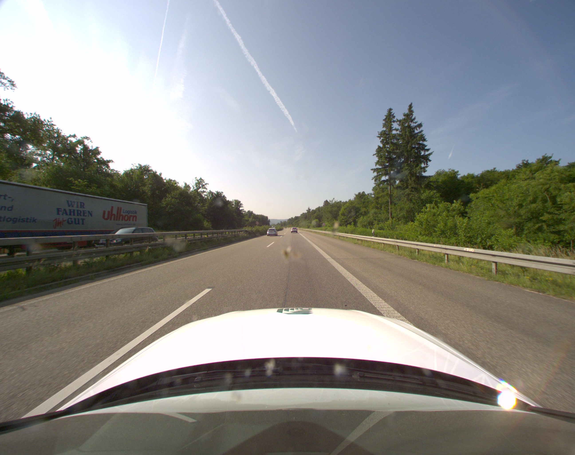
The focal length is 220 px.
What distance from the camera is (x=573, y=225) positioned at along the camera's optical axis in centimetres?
1407

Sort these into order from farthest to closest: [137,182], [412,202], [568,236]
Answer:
[137,182]
[412,202]
[568,236]

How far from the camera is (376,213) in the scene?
61440mm

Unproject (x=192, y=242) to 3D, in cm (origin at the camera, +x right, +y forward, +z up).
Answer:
(-735, 1596, -120)

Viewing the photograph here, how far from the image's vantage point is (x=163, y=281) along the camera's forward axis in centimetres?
639

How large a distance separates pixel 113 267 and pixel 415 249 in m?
14.5

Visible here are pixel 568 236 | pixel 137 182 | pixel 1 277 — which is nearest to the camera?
pixel 1 277

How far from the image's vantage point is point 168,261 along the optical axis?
10.5 metres

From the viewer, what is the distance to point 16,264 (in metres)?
5.86

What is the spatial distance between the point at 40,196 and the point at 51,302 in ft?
40.6

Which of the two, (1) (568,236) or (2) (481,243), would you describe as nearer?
(2) (481,243)

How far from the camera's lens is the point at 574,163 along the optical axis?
49.6 m

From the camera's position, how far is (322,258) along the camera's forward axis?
35.0 feet

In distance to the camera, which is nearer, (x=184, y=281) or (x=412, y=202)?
(x=184, y=281)

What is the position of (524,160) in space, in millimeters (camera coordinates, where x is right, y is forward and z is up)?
(66039, 61079, 18404)

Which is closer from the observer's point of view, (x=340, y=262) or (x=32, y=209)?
(x=340, y=262)

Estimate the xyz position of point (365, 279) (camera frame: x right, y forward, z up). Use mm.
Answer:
(2147, 6213, -1517)

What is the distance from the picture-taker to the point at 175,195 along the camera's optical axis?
58.2 metres

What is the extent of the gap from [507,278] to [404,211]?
46591mm

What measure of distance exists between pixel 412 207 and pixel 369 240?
3838 centimetres

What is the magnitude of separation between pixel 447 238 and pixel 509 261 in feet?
30.4

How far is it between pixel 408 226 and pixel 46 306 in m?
24.9

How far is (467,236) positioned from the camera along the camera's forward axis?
1348 cm
